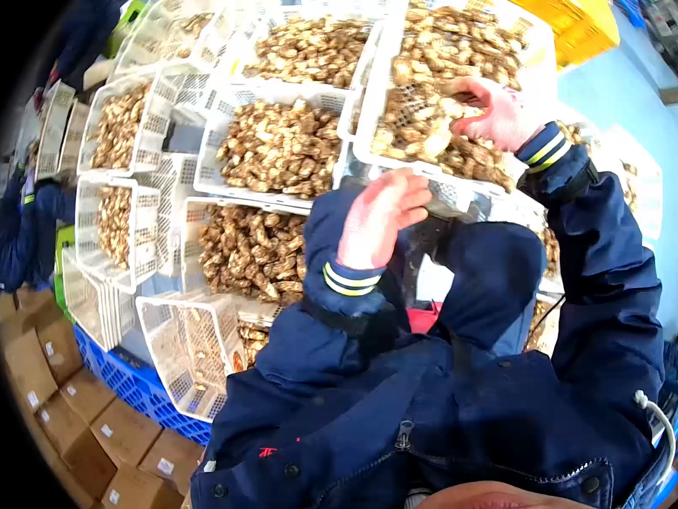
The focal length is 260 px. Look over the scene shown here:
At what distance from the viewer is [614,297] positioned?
15.8 cm

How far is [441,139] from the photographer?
281 mm

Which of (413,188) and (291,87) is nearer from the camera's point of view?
(413,188)

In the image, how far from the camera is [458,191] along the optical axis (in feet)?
2.28

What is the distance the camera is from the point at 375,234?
0.28 meters

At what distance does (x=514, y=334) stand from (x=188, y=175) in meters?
1.00

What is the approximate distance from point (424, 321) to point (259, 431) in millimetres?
590

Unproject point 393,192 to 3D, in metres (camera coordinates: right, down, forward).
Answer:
(0.059, -0.069, 0.277)

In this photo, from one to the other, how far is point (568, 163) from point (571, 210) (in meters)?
0.05

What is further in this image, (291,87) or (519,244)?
(291,87)

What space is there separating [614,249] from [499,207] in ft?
2.40

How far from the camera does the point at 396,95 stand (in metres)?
0.45

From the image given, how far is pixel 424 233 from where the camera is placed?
0.87m

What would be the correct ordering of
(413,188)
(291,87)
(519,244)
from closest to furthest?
(413,188) → (519,244) → (291,87)

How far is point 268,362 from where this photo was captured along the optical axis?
1.006 ft

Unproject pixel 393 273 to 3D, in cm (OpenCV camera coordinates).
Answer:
(9.2, 3.3, 43.1)

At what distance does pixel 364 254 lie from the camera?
283mm

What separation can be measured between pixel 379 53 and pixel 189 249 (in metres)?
0.82

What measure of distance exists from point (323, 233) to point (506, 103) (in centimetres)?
30.1

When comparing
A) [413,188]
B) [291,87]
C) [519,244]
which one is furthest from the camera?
[291,87]

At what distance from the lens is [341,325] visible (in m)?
0.30

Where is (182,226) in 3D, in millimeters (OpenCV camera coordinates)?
(-521, -90, 746)

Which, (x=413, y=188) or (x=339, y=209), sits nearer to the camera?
(x=413, y=188)
